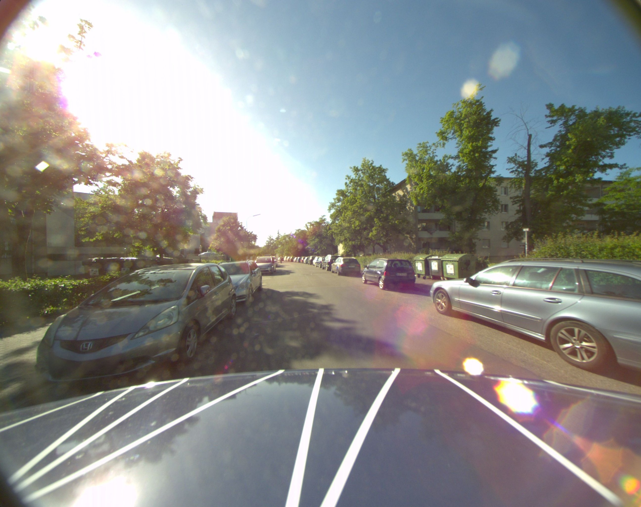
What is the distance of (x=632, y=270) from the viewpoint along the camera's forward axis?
18.7ft

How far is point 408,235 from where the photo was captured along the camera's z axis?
3119 cm

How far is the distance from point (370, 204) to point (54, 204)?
2981 cm

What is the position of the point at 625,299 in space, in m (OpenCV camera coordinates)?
(3.62, 0.52, 2.68)

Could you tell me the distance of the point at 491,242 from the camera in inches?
1386

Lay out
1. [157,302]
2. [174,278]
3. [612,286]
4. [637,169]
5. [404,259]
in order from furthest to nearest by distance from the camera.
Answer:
[637,169], [404,259], [157,302], [174,278], [612,286]

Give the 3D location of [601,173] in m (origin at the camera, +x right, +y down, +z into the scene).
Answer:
(20.69, -6.07, 16.68)

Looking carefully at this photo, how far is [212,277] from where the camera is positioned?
5.20 meters

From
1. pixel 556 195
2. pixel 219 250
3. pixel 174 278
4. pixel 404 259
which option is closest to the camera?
pixel 174 278

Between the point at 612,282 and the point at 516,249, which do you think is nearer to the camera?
the point at 612,282

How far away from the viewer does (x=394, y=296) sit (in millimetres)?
9539

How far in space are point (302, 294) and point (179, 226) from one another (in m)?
14.1

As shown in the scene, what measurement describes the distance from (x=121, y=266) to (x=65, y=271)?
8593 mm

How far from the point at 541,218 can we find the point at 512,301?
23.3 m

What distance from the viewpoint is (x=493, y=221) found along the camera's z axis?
35.2m

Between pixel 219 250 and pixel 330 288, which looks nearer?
pixel 330 288

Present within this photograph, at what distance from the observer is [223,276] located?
591 cm

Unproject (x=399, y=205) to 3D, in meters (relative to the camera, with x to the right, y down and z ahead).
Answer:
(11.70, -7.62, 33.95)

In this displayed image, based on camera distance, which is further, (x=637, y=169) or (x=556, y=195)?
(x=637, y=169)

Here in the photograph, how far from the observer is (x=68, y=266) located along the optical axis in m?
17.7

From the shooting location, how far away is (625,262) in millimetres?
5787

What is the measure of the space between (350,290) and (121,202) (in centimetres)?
1719

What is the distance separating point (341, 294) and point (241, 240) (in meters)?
24.6
